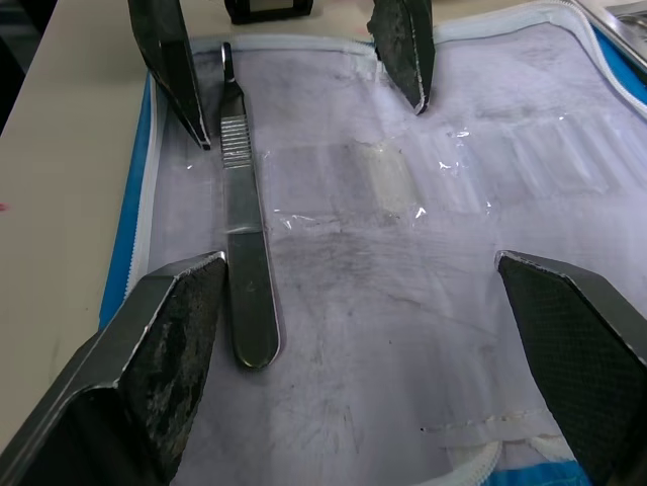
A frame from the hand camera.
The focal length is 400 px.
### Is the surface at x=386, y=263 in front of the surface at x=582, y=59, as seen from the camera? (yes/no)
Yes

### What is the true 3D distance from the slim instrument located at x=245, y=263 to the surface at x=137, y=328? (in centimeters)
4.8

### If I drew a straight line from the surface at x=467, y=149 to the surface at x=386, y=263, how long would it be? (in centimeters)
5.8

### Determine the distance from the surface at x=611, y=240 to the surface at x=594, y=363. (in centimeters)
7.6

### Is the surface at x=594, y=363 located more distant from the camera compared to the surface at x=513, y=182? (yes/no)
No

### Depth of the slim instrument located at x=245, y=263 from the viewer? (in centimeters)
10.7

